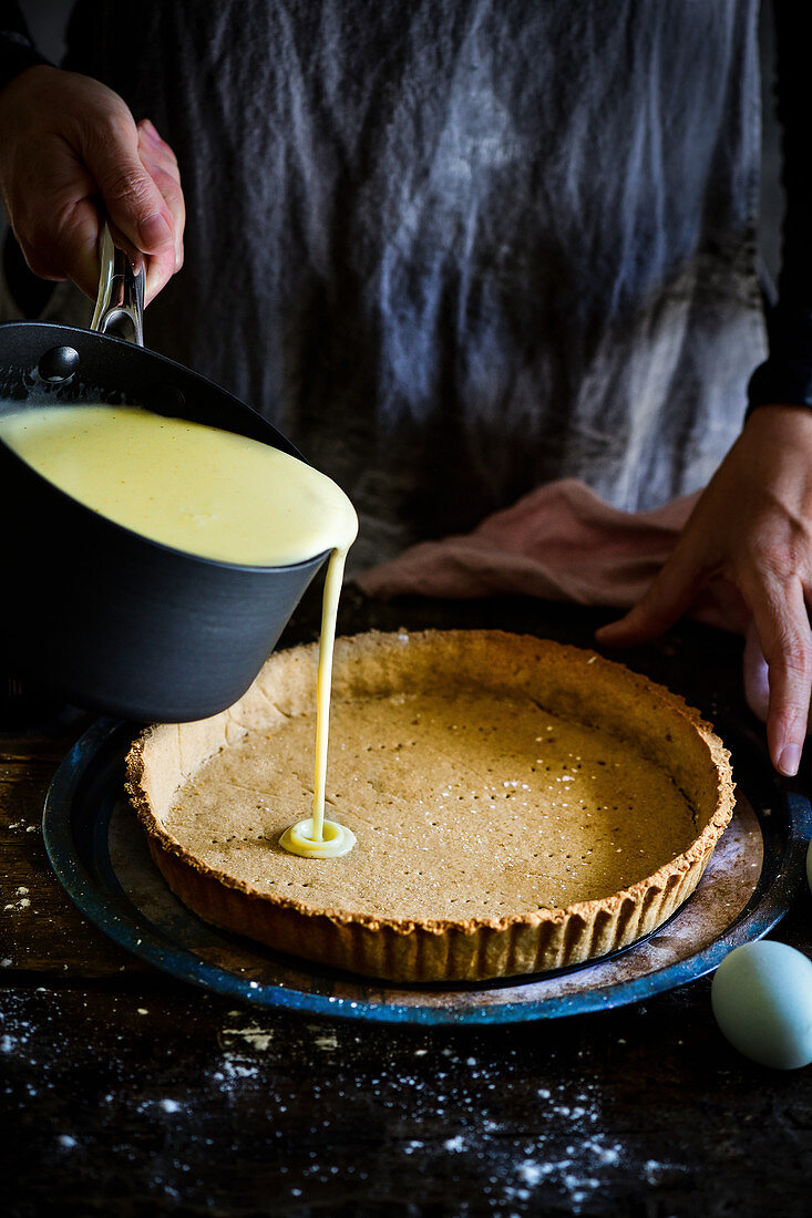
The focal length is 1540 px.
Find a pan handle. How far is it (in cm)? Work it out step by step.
Position in the image: (119, 292)
Endpoints: (106, 220), (129, 341)
Size in pixels = √((129 - 106)² + (341 - 220)²) = 123 px
Real size ≈ 5.1 cm
Distance from the camera = focal length · real size / size in pixels = 1540 · 5.1 / 123 = 63.9 cm
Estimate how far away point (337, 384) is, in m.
0.902
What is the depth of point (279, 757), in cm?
72.5
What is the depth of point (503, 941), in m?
0.568
